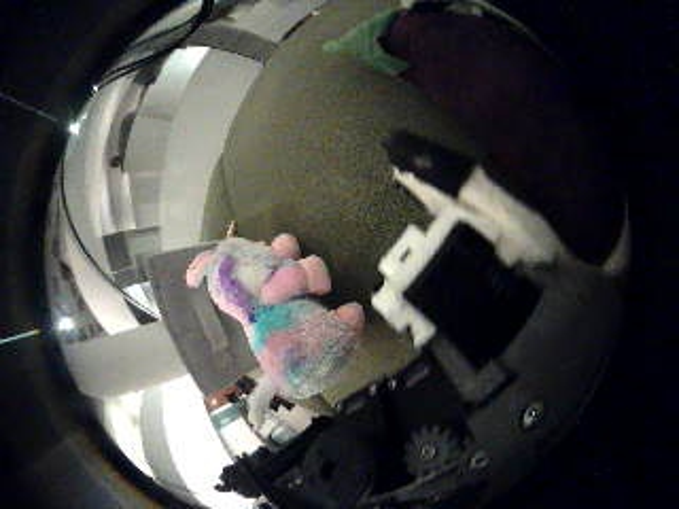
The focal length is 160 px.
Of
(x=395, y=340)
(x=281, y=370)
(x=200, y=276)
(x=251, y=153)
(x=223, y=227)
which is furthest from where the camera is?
(x=223, y=227)

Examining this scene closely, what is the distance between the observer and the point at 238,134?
242 mm

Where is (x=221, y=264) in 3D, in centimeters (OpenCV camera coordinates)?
(-7.8, 0.9, 9.4)

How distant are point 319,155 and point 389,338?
17.4cm

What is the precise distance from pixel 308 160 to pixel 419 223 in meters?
0.115

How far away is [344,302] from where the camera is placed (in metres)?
0.140

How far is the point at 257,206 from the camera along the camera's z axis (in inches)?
8.32

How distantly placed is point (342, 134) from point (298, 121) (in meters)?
0.069

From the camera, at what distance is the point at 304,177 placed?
147 mm

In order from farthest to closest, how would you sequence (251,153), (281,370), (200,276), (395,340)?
(251,153), (395,340), (200,276), (281,370)

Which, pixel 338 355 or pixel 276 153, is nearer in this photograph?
pixel 338 355

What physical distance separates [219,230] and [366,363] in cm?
43.4

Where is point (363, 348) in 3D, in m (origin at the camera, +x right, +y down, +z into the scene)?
(0.027, 0.098, 0.145)

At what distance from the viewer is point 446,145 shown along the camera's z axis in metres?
0.072

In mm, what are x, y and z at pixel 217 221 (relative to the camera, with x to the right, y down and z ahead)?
(-320, -79, 364)

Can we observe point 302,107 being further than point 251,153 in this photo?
No

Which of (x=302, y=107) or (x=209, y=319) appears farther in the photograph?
(x=209, y=319)

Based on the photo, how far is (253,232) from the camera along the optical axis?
230 millimetres

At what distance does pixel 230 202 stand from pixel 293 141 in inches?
8.75

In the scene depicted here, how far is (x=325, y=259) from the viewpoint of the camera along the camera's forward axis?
144 millimetres

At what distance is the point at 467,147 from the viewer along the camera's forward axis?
65mm

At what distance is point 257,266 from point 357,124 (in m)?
0.128

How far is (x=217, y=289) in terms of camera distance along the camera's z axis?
9.6 cm
